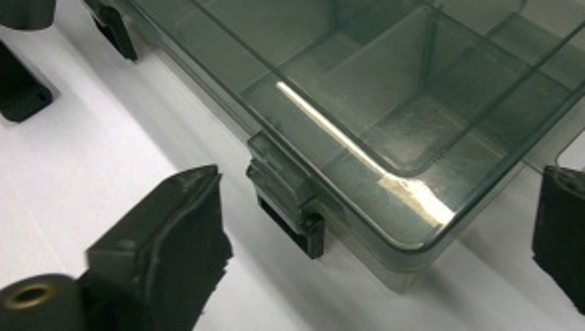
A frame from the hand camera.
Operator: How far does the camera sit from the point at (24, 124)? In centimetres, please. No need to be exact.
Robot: 18
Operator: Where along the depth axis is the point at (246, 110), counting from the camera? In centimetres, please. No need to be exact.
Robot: 11
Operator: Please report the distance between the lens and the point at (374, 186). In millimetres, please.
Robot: 96
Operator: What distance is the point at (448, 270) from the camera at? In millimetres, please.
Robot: 127
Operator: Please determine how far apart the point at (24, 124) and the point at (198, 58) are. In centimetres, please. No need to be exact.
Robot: 10
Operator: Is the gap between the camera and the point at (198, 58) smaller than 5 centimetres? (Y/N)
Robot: N.
